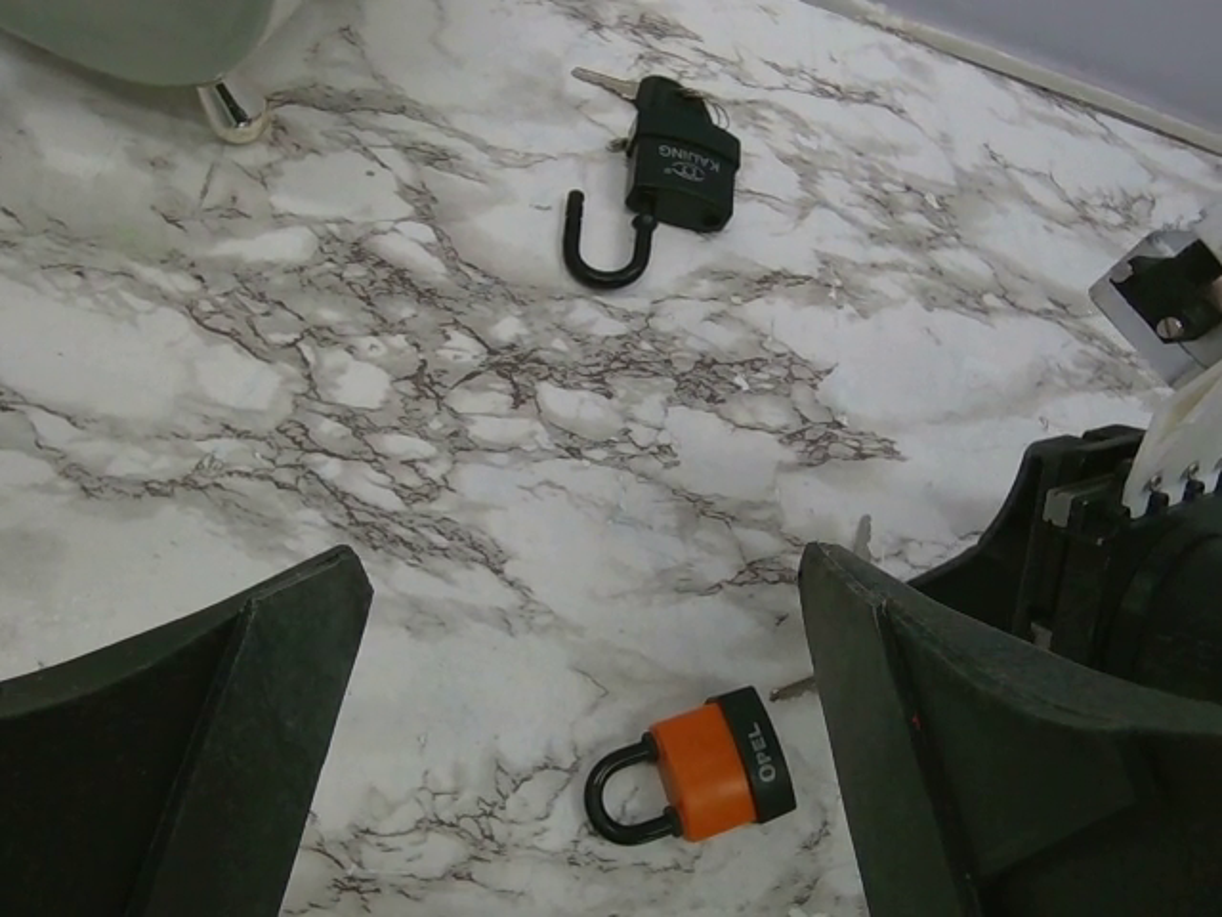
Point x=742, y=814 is 2.0 centimeters above the work surface.
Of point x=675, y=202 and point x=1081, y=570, point x=675, y=202 is lower.
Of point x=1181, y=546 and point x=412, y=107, point x=412, y=107 is lower.
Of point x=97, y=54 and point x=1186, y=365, point x=1186, y=365 is higher.
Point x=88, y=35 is 3.2 centimeters above the work surface.
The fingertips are 14.2 centimeters off the work surface.
